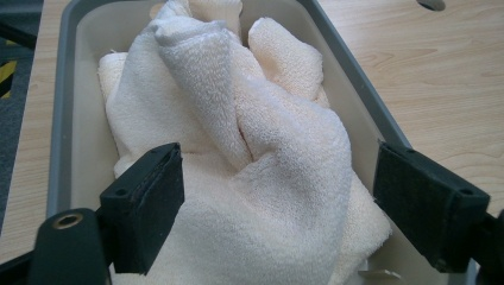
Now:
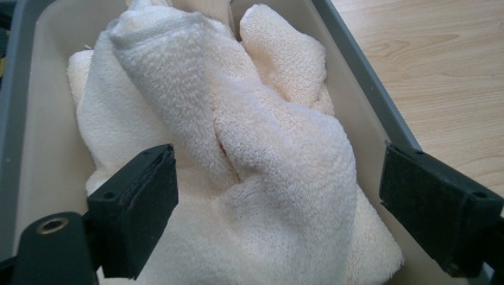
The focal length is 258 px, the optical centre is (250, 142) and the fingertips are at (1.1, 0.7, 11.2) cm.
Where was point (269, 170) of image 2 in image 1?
[282, 146]
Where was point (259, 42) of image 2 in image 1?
[266, 49]
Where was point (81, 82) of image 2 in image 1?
[110, 80]
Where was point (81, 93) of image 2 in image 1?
[111, 88]
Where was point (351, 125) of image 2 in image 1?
[345, 120]
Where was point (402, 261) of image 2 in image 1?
[390, 232]
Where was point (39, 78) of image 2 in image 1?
[80, 74]
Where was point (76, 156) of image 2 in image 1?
[105, 143]
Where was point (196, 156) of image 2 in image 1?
[220, 136]
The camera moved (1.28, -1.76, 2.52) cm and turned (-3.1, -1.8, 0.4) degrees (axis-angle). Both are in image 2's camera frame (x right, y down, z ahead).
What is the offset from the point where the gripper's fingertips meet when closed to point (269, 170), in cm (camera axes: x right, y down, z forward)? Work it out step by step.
In image 1: (282, 146)
Lens distortion: small
Corrected for the turn = (282, 146) rotated by (3.1, 1.8, -0.4) degrees = (290, 132)
Shift in y = 132 - 170 = -38 px
Pixels from centre = 132 - 142 = -10 px
Depth = (focal length · move down - pixels from centre · move ahead) / shift = (258 · (-1.76) - (-10) · 2.52) / (-38) = (-454.08 - (-25.2)) / (-38) = -428.88 / (-38) = 11.3 cm
Right of the camera = (x - centre x) · depth / focal length = (269 - 250) · 11.3 / 258 = 0.8 cm
Down from the camera = (y - centre y) · depth / focal length = (170 - 142) · 11.3 / 258 = 1.2 cm
From the fingertips = (right, down, depth) - fingertips = (0.8, 1.2, 11.3) - (1.1, 0.7, 11.2) = (-0.3, 0.5, 0.1) cm
Between the fingers? yes
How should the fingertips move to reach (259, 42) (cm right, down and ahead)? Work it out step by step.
In image 1: (266, 49)
Lens distortion: small
Corrected for the turn = (266, 49) rotated by (3.1, 1.8, -0.4) degrees = (274, 33)
Shift in x = 274 - 259 = 15 px
Pixels from centre = 274 - 250 = 24 px
Depth = (focal length · move right - pixels from centre · move ahead) / shift = (258 · 1.28 - 24 · 2.52) / 15 = (330.24 - 60.48) / 15 = 269.76 / 15 = 18.0 cm
Right of the camera = (x - centre x) · depth / focal length = (259 - 250) · 18.0 / 258 = 0.6 cm
Down from the camera = (y - centre y) · depth / focal length = (42 - 142) · 18.0 / 258 = -7.0 cm
From the fingertips = (right, down, depth) - fingertips = (0.6, -7.0, 18.0) - (1.1, 0.7, 11.2) = (-0.5, -7.7, 6.8) cm
Between the fingers? no
